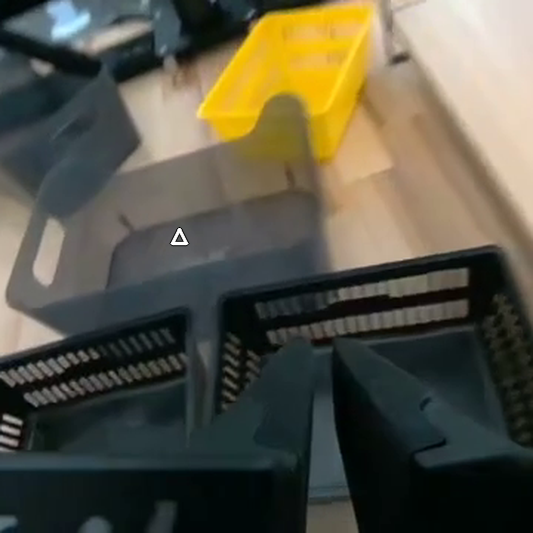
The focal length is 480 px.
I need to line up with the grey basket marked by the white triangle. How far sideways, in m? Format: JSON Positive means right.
{"right_m": -0.094}

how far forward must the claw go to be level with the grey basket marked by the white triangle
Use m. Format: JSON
{"answer_m": 0.280}

